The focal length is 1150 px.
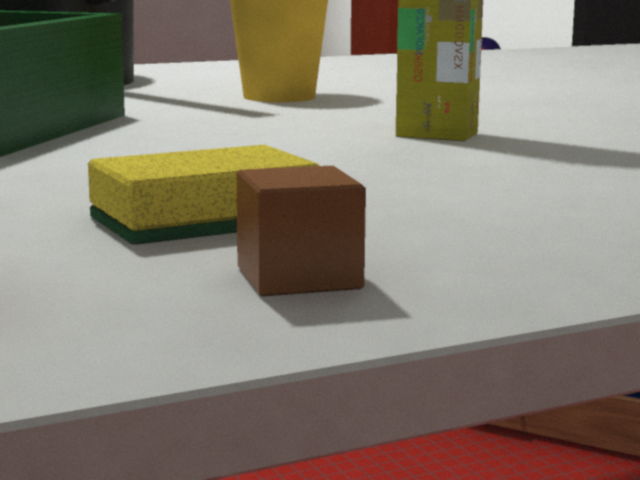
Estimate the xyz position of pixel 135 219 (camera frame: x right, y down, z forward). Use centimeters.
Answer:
(-7.9, -0.9, 49.2)

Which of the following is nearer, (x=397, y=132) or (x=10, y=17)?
(x=397, y=132)

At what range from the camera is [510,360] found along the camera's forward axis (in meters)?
0.384

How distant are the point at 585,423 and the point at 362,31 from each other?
2.146m

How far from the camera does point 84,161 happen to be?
68.2cm

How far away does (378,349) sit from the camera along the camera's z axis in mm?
371

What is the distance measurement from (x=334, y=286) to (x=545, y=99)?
0.581 metres

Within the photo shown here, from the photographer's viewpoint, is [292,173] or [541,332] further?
[292,173]

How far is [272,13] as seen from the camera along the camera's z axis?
0.910 meters

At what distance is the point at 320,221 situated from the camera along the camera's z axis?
0.422 meters

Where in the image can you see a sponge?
(176, 191)

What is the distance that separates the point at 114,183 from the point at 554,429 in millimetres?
1429

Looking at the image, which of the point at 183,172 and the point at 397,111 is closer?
the point at 183,172

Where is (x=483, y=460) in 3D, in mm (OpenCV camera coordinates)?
(251, 339, 1772)

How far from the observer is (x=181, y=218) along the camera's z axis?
0.502 metres

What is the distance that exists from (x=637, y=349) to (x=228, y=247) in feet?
0.581

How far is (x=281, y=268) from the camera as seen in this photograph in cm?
42.3

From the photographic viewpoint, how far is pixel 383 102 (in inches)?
37.03
